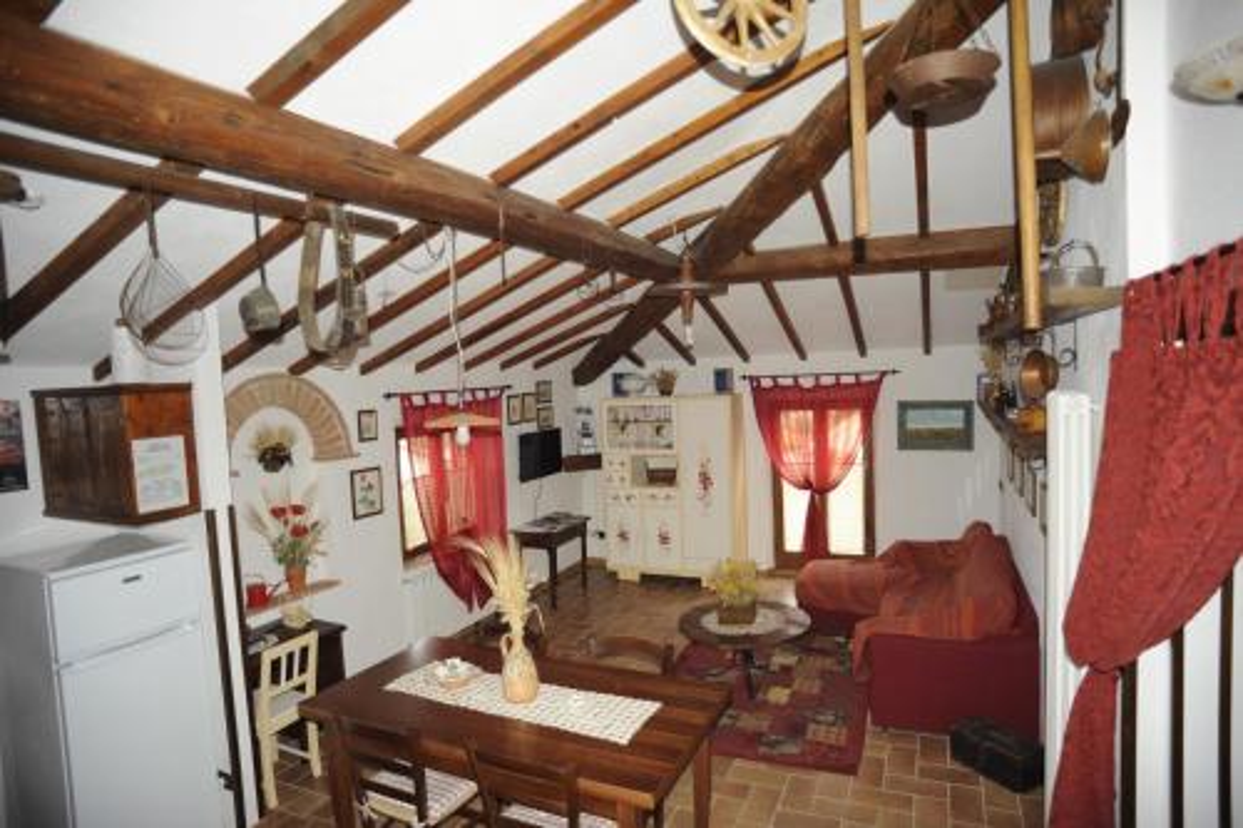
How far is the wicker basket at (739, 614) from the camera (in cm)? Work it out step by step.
Edges: (716, 614), (757, 612)
Actual size: about 29.4 cm
Apparent size = sqrt((757 - 716)^2 + (614 - 612)^2) = 41 px
Focal length: about 690 px
Distance from the camera = focal length * actual size / apparent size = 690 * 29.4 / 41 = 494.8 cm
